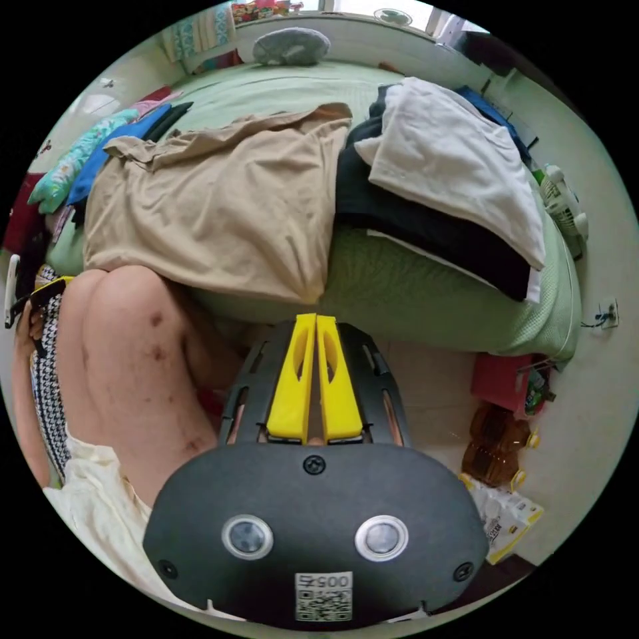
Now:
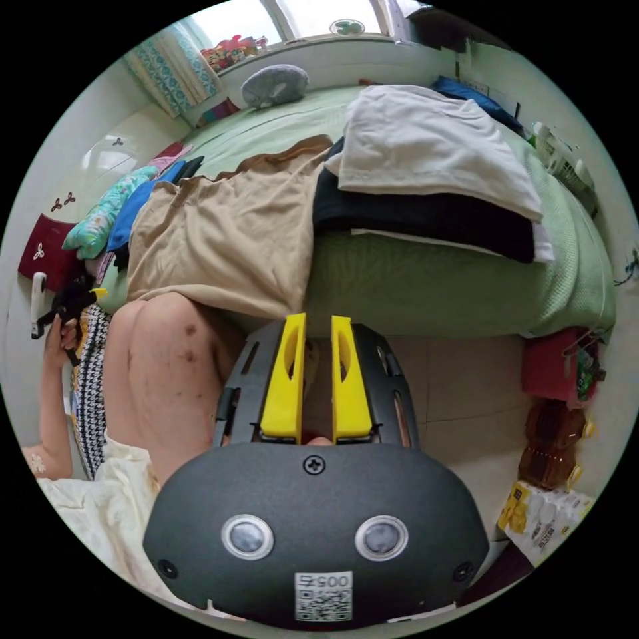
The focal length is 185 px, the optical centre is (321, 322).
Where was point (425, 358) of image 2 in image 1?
[387, 350]
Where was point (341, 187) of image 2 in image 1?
[372, 179]
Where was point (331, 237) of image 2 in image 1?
[342, 231]
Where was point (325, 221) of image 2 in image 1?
[346, 214]
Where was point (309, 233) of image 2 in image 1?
[318, 221]
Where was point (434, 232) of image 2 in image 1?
[449, 255]
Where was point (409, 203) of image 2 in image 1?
[436, 220]
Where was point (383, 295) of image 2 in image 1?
[382, 302]
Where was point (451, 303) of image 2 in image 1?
[440, 319]
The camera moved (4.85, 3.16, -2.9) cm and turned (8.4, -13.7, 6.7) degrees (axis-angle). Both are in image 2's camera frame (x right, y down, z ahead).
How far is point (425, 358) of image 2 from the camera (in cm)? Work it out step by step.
Same point in image 1: (387, 350)
Lens distortion: too large to triangulate
Depth ≈ 66.7 cm
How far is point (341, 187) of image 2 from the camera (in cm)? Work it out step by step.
Same point in image 1: (372, 179)
Lens distortion: too large to triangulate
Depth ≈ 18.4 cm
